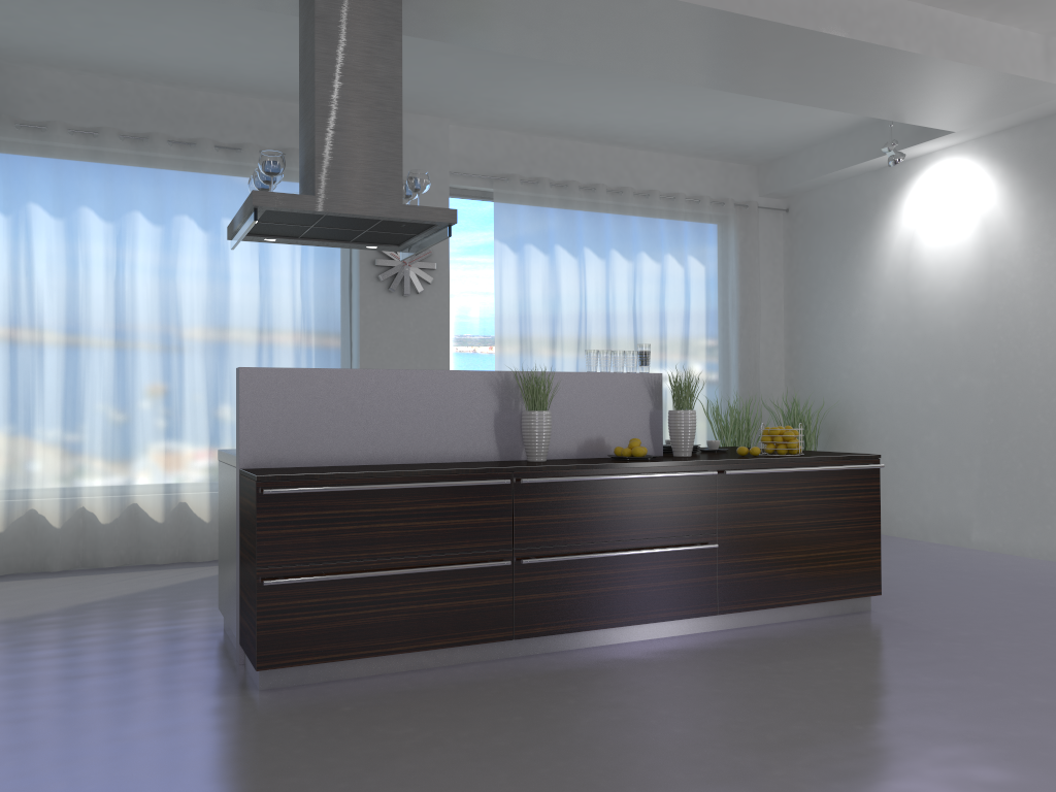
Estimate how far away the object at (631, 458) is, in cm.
460.5
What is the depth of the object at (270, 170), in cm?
430.3
